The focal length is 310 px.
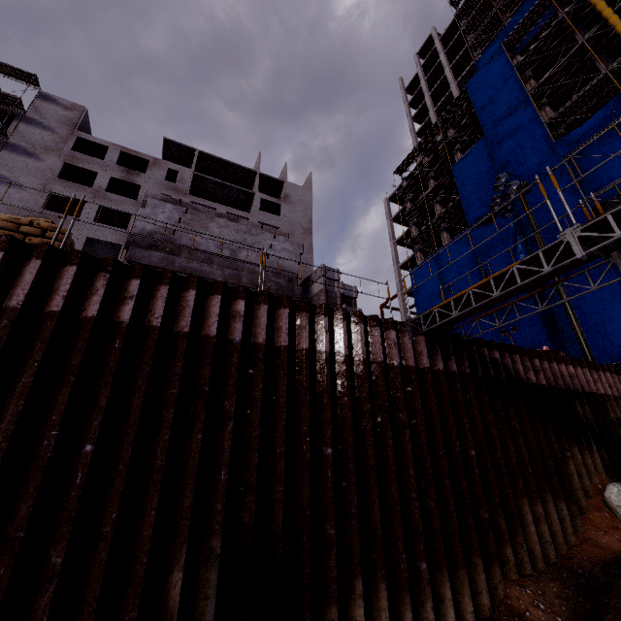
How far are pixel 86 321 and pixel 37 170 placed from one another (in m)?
35.7

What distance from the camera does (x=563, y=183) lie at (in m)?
21.9

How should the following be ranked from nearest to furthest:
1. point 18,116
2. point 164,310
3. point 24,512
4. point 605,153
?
point 24,512 → point 164,310 → point 605,153 → point 18,116

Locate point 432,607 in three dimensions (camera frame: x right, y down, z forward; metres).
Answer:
(2.24, 5.47, 5.71)

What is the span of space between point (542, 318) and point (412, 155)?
27.8 metres

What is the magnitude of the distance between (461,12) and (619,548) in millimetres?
59762

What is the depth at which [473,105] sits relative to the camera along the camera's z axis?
3097 cm

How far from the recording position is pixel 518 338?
22.7m

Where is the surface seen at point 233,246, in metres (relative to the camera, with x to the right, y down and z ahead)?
(-1.96, -1.61, 7.89)

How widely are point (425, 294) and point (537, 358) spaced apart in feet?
73.7

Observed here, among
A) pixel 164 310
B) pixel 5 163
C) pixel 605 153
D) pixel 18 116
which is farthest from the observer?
pixel 18 116

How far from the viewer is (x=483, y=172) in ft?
93.1

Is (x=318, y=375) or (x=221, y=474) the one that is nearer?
(x=221, y=474)

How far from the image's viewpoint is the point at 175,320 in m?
5.96

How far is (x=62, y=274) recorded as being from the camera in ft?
17.7

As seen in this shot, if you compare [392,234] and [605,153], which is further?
[392,234]

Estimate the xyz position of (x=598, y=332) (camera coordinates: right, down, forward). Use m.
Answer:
(17.17, 1.30, 18.53)

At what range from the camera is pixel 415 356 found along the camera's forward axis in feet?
27.2

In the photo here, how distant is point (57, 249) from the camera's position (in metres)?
5.54

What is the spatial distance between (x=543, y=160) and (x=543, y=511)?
1001 inches

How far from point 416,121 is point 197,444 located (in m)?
60.8

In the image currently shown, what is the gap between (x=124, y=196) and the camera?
35.8 meters
